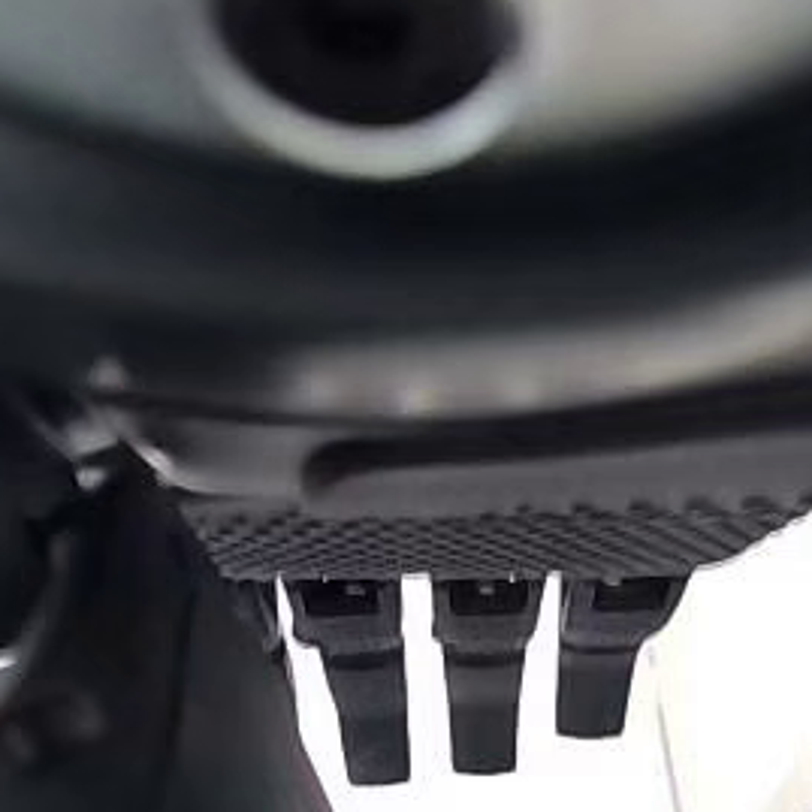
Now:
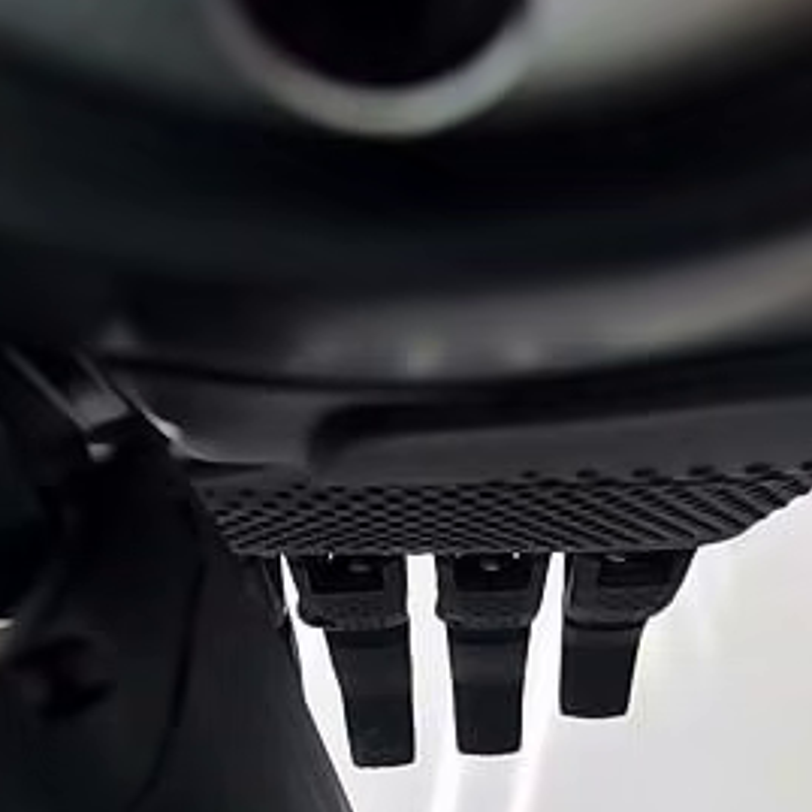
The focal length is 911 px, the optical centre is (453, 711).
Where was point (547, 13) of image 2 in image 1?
moved
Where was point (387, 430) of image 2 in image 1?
on the gripper
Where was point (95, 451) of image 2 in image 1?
on the gripper
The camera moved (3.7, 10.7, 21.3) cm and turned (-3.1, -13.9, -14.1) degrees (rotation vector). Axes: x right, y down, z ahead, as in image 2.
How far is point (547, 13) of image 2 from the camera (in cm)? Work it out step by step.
In image 1: it moved, so can't triangulate
Depth ~ 4.0 cm
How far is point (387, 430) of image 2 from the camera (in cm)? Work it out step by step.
In image 1: it moves with the camera, so can't triangulate
Depth ~ 5.7 cm
